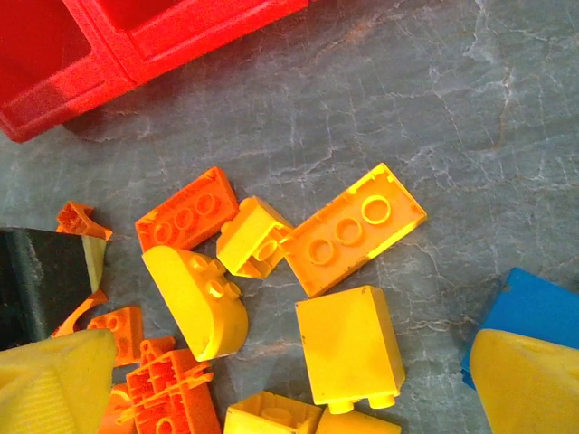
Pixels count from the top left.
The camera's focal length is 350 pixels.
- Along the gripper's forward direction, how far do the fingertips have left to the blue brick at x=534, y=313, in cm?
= 1.8
